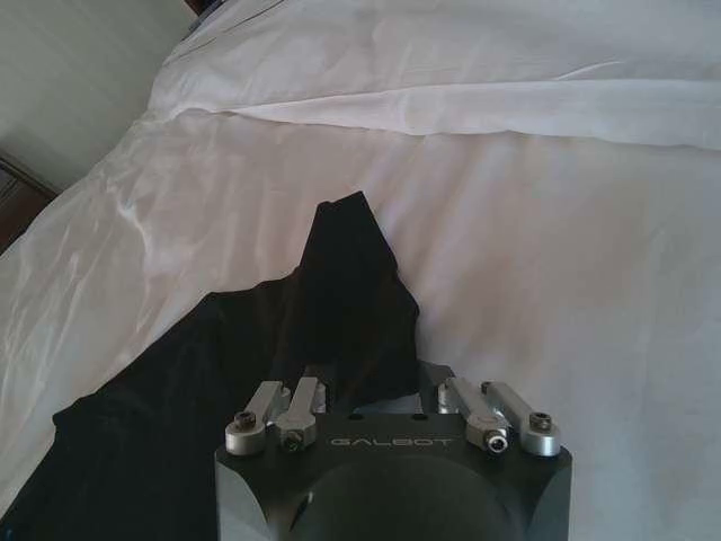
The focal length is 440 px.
Q1. Give the depth of the sleeve cloth at pixel (350, 306) relative to the camera. (Unit: centimetres)
A1. 27.6 cm

Q2. does the surface at (72, 133) sit further than 400 cm away from the lens
A2. no

Q3. How far does the camera sit from the surface at (267, 102)? (Unit: centimetres)
A3. 55.6 cm

